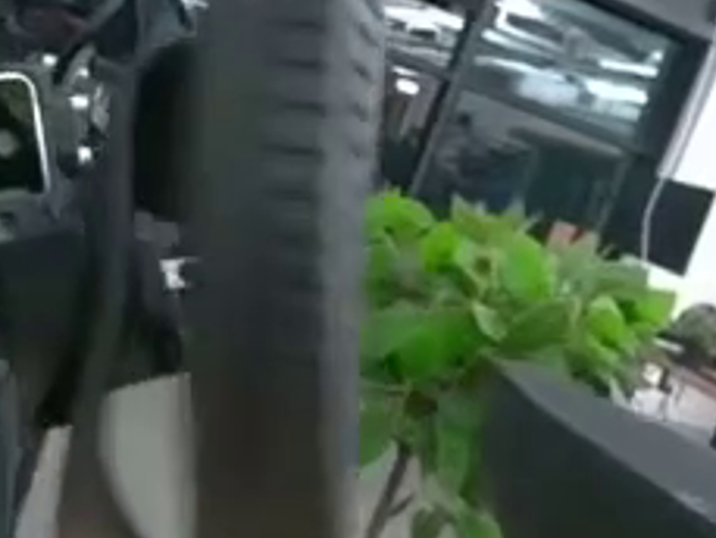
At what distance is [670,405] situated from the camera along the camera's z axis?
3797 millimetres

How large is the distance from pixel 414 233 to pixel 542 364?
89mm

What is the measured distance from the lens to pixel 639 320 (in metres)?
0.551

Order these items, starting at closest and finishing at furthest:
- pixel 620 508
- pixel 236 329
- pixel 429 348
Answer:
pixel 620 508, pixel 236 329, pixel 429 348

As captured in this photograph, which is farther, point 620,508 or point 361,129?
point 361,129

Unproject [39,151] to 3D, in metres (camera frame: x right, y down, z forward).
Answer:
(-0.100, -0.037, 0.306)

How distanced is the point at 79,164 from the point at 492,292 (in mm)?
251

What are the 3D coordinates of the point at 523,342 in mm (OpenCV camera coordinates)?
(75, 34, 505)

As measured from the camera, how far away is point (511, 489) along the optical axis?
103mm

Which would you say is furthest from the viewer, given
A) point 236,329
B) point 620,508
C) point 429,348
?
point 429,348

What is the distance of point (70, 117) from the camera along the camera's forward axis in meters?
0.310

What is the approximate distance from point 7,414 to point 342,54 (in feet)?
0.242

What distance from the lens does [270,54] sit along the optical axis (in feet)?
0.474

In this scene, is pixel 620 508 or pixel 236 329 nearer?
pixel 620 508

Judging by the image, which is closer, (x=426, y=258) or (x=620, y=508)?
(x=620, y=508)

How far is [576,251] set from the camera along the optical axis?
0.571 meters

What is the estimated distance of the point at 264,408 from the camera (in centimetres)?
14.8

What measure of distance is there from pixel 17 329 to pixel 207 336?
0.118m

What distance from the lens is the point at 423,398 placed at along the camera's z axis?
541 mm

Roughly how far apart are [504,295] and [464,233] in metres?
0.038

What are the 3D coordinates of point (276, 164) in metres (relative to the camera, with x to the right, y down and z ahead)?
(-0.012, -0.015, 0.143)

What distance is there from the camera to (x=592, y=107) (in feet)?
17.192

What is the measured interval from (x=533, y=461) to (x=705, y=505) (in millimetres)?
22
